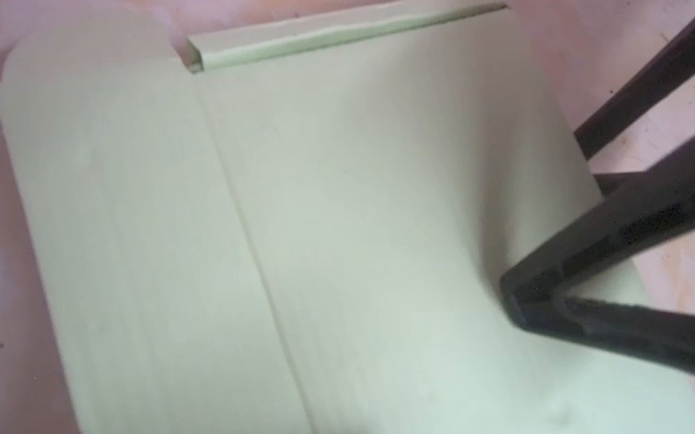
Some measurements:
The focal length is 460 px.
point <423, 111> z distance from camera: 13.1 cm
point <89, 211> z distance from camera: 10.3 cm
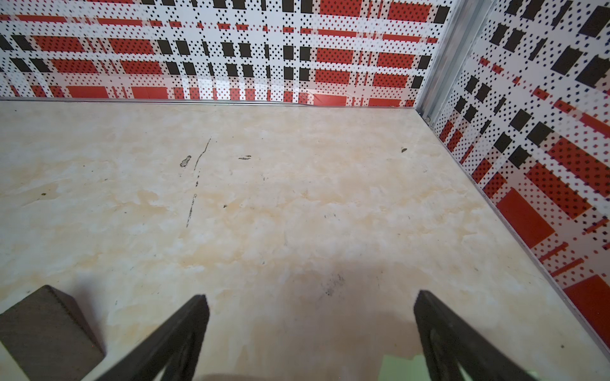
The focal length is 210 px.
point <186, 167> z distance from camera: 27.3 cm
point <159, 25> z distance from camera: 35.9 cm
